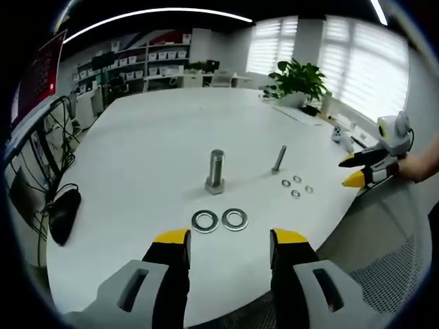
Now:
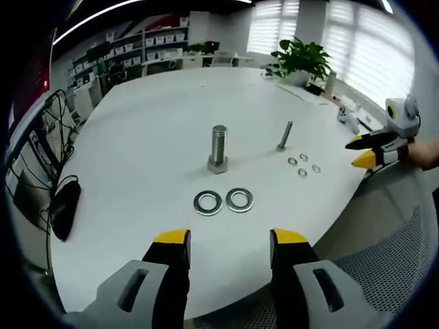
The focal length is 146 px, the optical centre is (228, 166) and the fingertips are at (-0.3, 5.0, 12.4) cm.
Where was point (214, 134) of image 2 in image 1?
[212, 158]
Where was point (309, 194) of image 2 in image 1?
[302, 213]
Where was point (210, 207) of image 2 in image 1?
[207, 225]
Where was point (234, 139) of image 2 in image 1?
[231, 161]
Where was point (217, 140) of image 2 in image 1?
[215, 164]
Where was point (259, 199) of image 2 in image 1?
[254, 219]
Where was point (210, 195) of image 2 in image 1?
[207, 214]
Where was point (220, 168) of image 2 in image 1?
[217, 189]
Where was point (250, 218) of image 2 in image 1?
[244, 236]
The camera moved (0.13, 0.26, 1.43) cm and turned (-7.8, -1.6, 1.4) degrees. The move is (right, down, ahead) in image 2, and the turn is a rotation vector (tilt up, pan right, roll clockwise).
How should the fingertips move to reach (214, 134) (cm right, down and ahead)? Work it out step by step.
Same point in image 1: (212, 158)
Lens distortion: small
With the camera's turn undone = (212, 158) rotated by (7.8, 1.6, -1.4) degrees = (215, 138)
Shift in y = 138 - 134 = 4 px, too small to triangulate
Depth by eye: about 17.8 cm
Right of the camera = (x - centre x) * depth / focal length = (214 - 228) * 17.8 / 146 = -1.7 cm
Down from the camera = (y - centre y) * depth / focal length = (134 - 166) * 17.8 / 146 = -3.9 cm
From the fingertips = (right, down, depth) - fingertips = (-1.7, -3.9, 17.8) - (-0.3, 5.0, 12.4) = (-1.4, -8.9, 5.4) cm
Is that point where the fingertips would close? no
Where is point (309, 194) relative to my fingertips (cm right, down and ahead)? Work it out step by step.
Same point in image 1: (302, 213)
Lens distortion: too large to triangulate
Depth by eye: about 20.2 cm
Right of the camera: about 12.9 cm
Down from the camera: about 4.4 cm
From the fingertips = (right, down, depth) - fingertips = (12.9, 4.4, 20.2) - (-0.3, 5.0, 12.4) = (13.2, -0.6, 7.8) cm
Is that point where the fingertips would close? no
